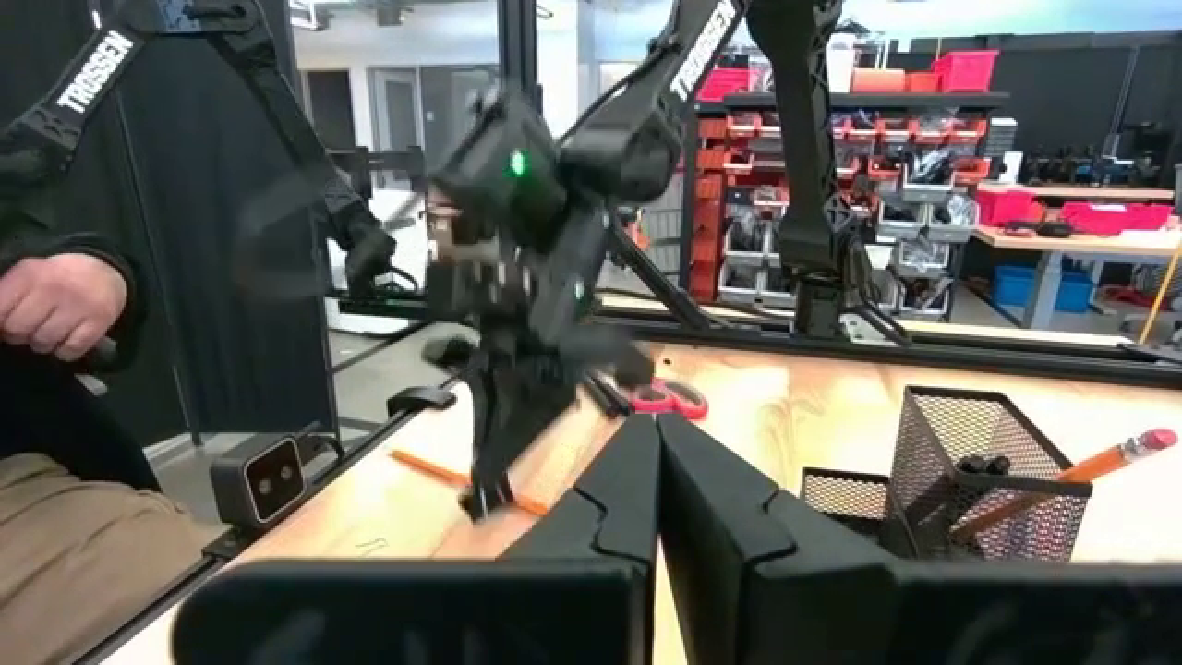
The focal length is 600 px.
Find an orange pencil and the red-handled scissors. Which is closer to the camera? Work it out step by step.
Orange pencil: at (523, 501), depth ≈ 39.7 cm
Red-handled scissors: at (667, 396), depth ≈ 54.2 cm
Compare the depths: 39.7 < 54.2
Closer to the camera: orange pencil
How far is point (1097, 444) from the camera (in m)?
0.476
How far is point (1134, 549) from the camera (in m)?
0.357
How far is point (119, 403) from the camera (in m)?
1.814
